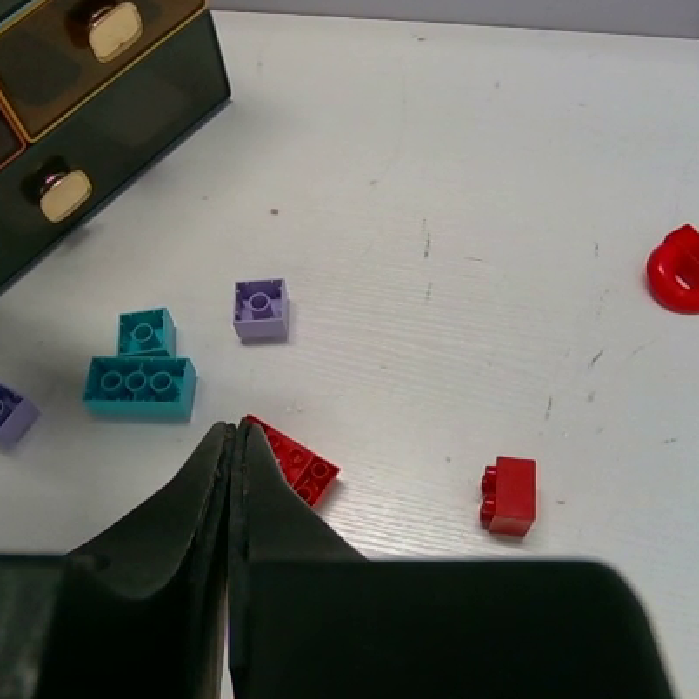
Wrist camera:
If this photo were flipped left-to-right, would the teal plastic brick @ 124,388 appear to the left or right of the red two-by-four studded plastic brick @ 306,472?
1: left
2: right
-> 2: right
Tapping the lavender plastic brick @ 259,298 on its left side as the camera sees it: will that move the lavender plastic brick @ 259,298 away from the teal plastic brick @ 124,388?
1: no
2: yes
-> 2: yes
